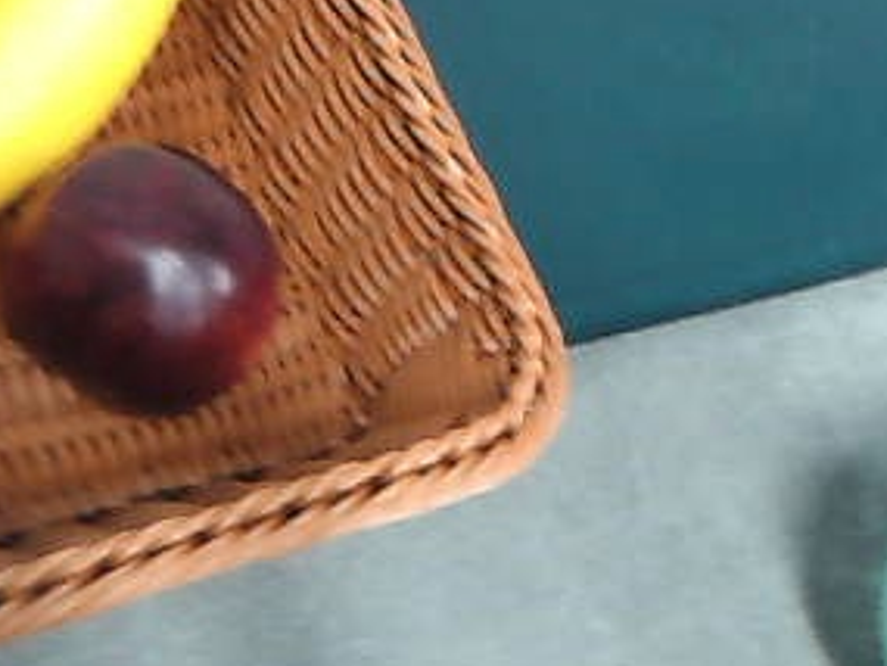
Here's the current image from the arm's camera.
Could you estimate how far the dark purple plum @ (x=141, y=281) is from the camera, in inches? 11.9
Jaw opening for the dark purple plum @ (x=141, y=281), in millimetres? 57
